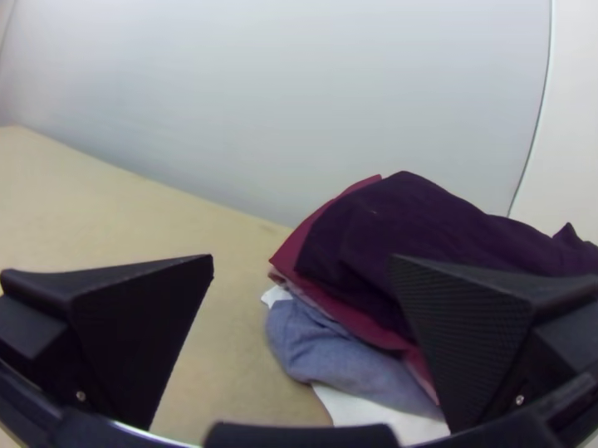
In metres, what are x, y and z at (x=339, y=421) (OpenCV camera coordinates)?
(0.031, 0.160, 0.188)

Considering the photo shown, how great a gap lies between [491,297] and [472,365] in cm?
2.1

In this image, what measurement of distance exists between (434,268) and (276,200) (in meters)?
0.557

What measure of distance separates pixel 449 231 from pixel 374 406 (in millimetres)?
152

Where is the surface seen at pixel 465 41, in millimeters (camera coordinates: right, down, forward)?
(397, -419, 484)

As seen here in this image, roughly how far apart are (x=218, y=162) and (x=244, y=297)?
0.368m

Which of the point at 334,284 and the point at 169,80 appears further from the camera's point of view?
the point at 169,80

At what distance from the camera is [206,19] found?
48.7 cm

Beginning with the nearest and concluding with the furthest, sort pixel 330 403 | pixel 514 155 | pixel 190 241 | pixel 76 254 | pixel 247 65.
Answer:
pixel 330 403
pixel 76 254
pixel 190 241
pixel 247 65
pixel 514 155

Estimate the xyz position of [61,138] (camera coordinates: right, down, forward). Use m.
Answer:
(-0.682, -0.218, 0.577)

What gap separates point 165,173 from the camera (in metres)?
0.607

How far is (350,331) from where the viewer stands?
0.221 m

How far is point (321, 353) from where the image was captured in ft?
0.756

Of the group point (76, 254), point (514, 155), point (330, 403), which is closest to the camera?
point (330, 403)

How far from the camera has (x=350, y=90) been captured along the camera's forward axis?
54.1 centimetres

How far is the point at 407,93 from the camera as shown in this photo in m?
0.538

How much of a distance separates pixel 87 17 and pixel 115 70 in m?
0.236

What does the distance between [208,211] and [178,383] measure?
0.371m

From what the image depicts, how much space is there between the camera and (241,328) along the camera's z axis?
274 mm

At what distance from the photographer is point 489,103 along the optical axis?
21.01 inches

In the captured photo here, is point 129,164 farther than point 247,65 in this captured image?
Yes

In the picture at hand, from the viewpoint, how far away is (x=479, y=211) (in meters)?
0.221
